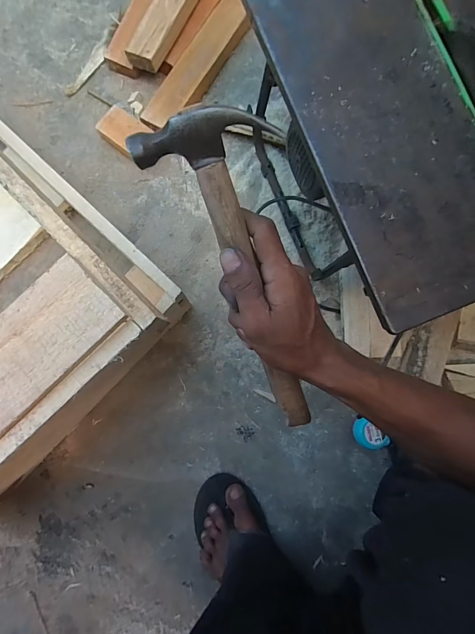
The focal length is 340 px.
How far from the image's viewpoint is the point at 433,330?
0.597 metres

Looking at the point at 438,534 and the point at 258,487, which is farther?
the point at 258,487

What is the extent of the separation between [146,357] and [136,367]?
0.026 metres

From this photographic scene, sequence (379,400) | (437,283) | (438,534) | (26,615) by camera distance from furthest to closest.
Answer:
1. (26,615)
2. (437,283)
3. (379,400)
4. (438,534)

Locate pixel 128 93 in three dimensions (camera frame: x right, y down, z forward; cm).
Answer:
(-20.5, -41.9, 63.9)

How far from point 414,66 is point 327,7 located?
126 mm

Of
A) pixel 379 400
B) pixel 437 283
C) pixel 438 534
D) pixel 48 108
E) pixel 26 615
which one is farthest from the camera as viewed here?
pixel 48 108

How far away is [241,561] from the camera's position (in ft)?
1.565

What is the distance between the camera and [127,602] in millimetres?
557

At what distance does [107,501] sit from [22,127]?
678mm

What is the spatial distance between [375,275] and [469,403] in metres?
0.156

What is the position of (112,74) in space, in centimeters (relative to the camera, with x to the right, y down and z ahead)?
(-23.5, -45.6, 64.0)

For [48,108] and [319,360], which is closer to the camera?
[319,360]

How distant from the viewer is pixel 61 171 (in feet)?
2.034

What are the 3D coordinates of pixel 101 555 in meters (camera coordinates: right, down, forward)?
(-0.222, 0.389, 0.562)

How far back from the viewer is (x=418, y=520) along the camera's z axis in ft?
0.783

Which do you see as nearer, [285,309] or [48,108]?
[285,309]

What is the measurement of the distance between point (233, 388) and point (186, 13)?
26.67 inches

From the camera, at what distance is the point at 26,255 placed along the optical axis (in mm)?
594

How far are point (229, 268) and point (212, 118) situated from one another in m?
0.100

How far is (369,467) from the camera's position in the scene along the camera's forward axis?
1.948 feet

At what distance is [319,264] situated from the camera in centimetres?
63.2

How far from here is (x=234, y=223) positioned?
257 millimetres
